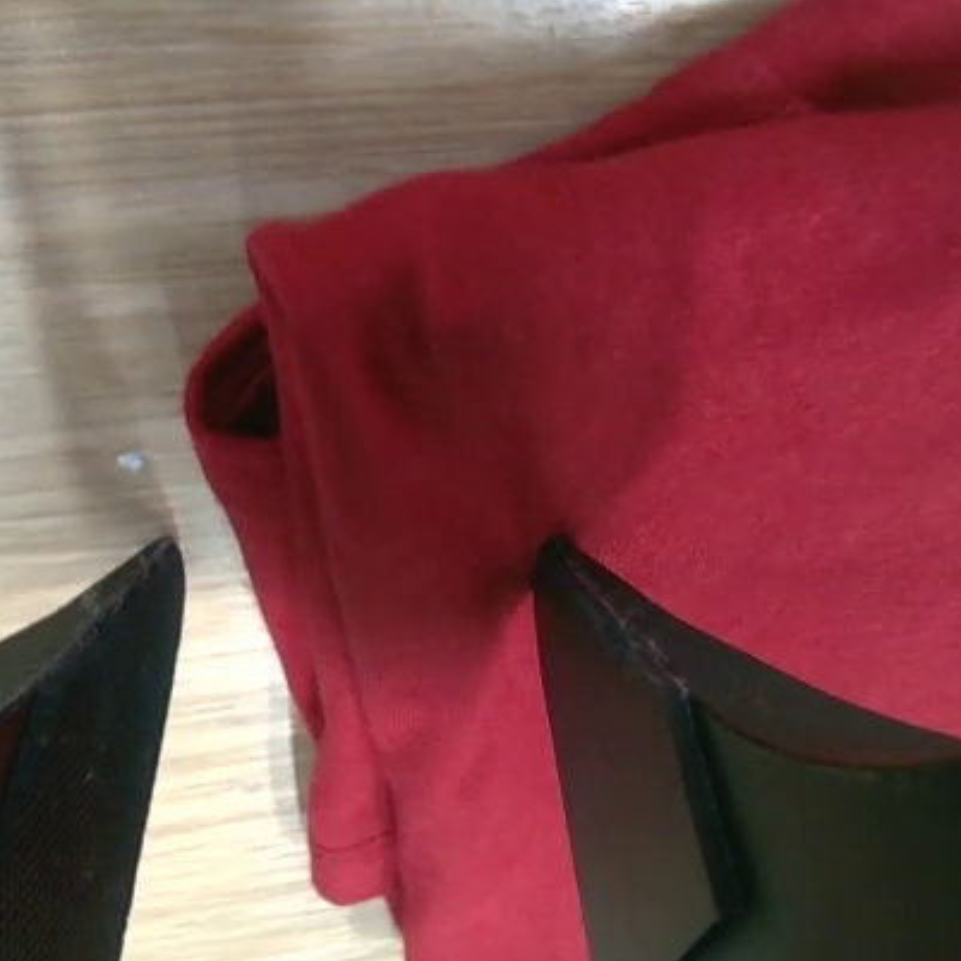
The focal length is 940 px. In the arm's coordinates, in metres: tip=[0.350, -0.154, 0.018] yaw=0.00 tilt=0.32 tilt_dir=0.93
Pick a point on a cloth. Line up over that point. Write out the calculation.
Cloth: pixel (792, 339)
Spot straight below the gripper: (364, 561)
Offset right in the image ≈ 0.060 m
Offset up in the image ≈ 0.038 m
Image right, in the arm's axes = (cos(yaw), sin(yaw)) = (cos(0.00), sin(0.00)) = (1.000, 0.000)
Image up, in the arm's axes = (-sin(yaw), cos(yaw)) = (0.000, 1.000)
Move = offset right × image right + offset up × image up = 0.060 × (1.000, 0.000) + 0.038 × (0.000, 1.000) = (0.060, 0.038) m
Target = tip + move = (0.350, -0.154) + (0.060, 0.038) = (0.410, -0.116) m
Distance to move = √(0.060² + 0.038²) = 0.071 m
Lined up before moving (within 0.02 m)? 0.071 ≥ 0.02, so no
